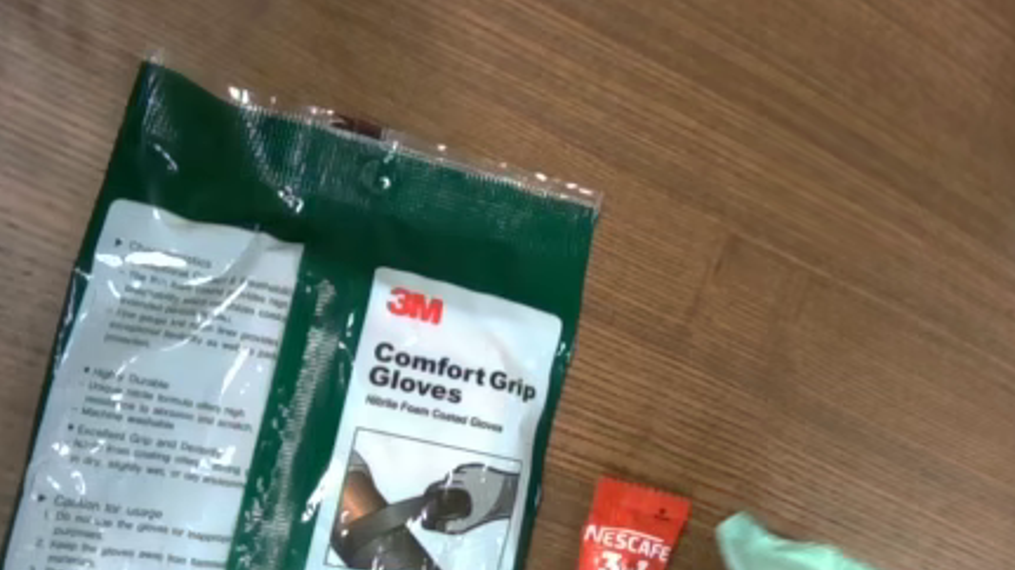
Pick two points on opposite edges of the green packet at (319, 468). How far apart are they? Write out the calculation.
Physical size ≈ 13.2 cm
Endpoints: (43, 396), (528, 524)
Apparent size = sqrt((528 - 43)^2 + (524 - 396)^2) = 502 px
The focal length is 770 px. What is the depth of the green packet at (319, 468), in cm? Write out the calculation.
Depth = focal length * physical size / apparent size = 770 * 13.2 / 502 = 20.2 cm
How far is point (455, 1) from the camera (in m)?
0.245
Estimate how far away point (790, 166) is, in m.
0.285
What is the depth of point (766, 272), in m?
0.279
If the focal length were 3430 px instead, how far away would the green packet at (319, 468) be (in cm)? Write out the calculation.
Depth = focal length * physical size / apparent size = 3430 * 13.2 / 502 = 90.2 cm
